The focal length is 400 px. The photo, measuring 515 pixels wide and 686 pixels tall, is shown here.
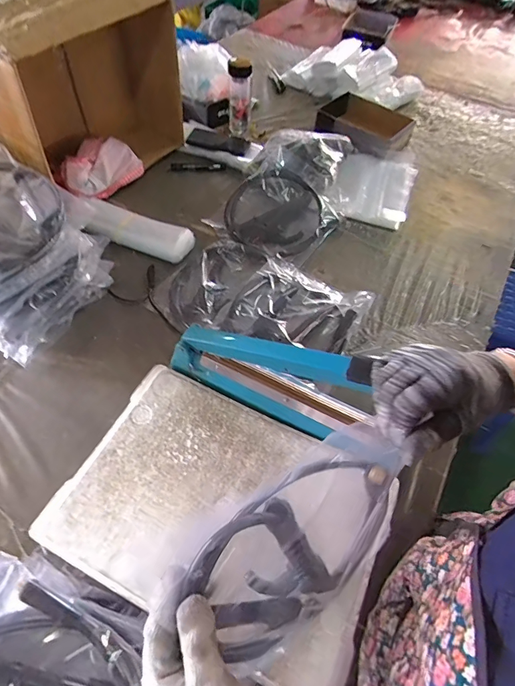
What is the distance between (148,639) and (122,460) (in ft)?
0.904

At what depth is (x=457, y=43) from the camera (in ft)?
5.605

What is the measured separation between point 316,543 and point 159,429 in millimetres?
265

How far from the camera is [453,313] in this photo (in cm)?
81.8

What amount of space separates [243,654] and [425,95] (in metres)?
1.588

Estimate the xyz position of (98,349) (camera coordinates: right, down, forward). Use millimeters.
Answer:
(-288, 12, 725)

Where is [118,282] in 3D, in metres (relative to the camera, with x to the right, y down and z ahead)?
(-0.282, -0.123, 0.814)

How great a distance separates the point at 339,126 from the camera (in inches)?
46.30

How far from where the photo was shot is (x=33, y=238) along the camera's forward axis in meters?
0.635

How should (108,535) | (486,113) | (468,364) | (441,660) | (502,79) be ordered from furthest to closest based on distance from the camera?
(502,79)
(486,113)
(108,535)
(468,364)
(441,660)

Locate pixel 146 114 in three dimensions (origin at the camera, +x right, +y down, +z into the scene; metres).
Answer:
(-0.284, -0.587, 1.027)

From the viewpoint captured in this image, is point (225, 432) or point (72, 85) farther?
point (72, 85)

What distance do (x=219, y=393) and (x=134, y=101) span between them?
81.7 cm

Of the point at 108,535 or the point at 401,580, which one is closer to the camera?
the point at 401,580

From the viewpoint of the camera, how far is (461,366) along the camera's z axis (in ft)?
0.988

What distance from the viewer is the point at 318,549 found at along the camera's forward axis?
0.513 metres

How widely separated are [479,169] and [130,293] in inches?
38.26

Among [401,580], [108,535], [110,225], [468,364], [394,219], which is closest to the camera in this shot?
[468,364]

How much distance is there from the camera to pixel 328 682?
1.415ft

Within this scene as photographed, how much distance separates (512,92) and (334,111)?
0.683 meters

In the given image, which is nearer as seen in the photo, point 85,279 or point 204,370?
point 204,370

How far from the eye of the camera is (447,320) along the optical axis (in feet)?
2.648

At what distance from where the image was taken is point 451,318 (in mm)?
811
